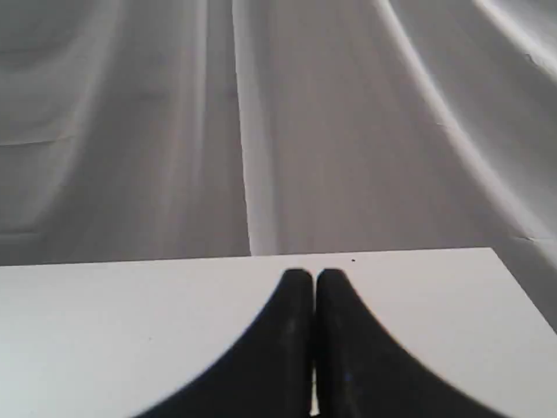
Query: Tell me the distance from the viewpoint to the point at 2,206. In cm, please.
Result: about 150 cm
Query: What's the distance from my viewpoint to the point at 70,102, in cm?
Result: about 137 cm
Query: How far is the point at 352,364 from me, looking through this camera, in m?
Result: about 0.08 m
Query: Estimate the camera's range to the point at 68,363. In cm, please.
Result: about 54 cm
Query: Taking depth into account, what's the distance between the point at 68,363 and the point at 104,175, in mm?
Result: about 957 mm
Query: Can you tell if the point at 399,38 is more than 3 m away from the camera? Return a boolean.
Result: false
